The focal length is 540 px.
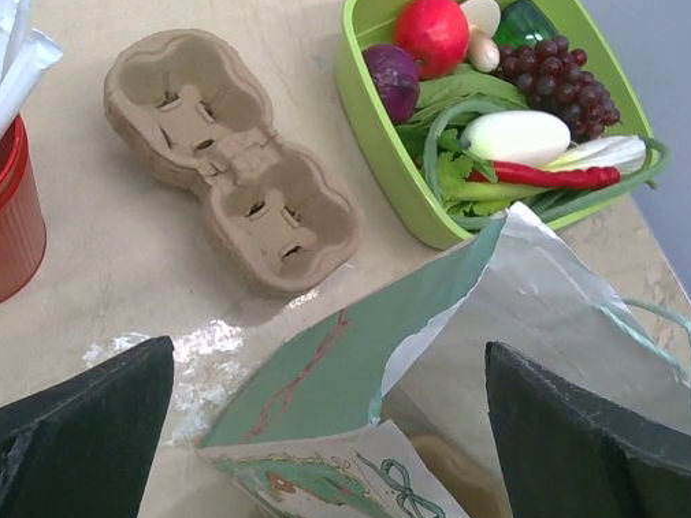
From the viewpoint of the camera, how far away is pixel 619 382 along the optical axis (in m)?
0.249

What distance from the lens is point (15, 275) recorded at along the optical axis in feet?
1.123

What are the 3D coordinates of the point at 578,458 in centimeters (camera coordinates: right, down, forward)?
(3.8, 3.3, 8.6)

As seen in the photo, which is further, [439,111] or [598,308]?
[439,111]

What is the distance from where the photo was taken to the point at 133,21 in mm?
467

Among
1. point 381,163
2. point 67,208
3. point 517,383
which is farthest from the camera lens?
point 381,163

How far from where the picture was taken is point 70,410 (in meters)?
0.095

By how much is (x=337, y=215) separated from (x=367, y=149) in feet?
0.380

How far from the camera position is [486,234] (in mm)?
218

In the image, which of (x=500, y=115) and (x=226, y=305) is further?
(x=500, y=115)

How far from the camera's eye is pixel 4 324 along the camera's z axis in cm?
35.8

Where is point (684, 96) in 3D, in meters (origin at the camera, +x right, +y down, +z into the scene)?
(0.418, -0.200, 0.643)

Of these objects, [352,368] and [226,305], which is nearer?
[352,368]

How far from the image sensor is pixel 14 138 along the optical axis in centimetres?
25.7

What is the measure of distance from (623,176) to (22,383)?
22.73 inches

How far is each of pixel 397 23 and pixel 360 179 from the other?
6.38 inches

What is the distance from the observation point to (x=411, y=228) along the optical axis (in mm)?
511

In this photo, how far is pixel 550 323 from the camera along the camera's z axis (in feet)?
0.831

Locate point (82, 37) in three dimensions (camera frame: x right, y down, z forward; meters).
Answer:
(-0.217, -0.183, 0.443)

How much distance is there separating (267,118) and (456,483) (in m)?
0.308

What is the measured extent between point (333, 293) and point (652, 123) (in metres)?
0.510

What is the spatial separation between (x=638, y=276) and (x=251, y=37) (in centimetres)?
52.7

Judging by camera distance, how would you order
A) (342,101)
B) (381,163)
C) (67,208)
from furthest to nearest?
(342,101) → (381,163) → (67,208)
